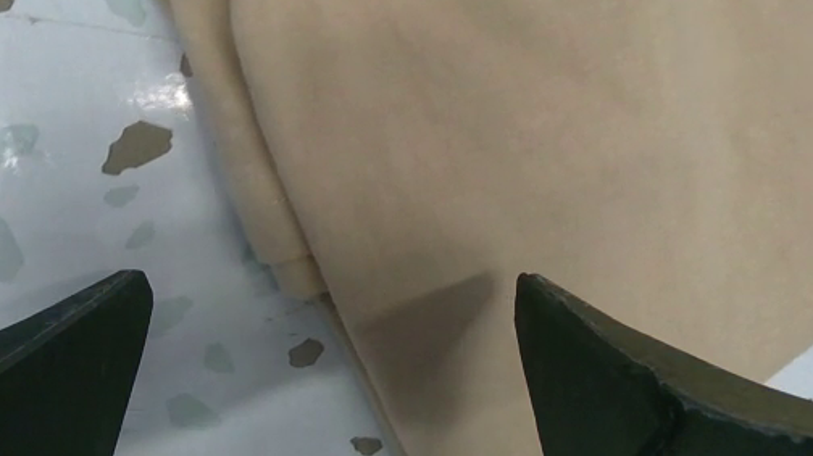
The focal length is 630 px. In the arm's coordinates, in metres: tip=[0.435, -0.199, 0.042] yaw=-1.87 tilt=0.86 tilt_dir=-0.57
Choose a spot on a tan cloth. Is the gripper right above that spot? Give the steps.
Tan cloth: at (546, 33)
Going straight down, the gripper lands at: (322, 281)
Error right in the picture ≈ 0.061 m
Error up in the picture ≈ 0.066 m
Picture right, in the arm's axes = (cos(yaw), sin(yaw)) = (cos(-1.87), sin(-1.87)) = (-0.295, -0.956)
Picture up, in the arm's axes = (-sin(yaw), cos(yaw)) = (0.956, -0.295)
Move = error right · picture right + error up · picture up = 0.061 · (-0.295, -0.956) + 0.066 · (0.956, -0.295) = (0.045, -0.078) m
New position = tip + move = (0.435, -0.199) + (0.045, -0.078) = (0.480, -0.277) m
Distance to move = √(0.045² + (-0.078)²) = 0.090 m
Lined up (within 0.02 m)? 0.090 ≥ 0.02, so no
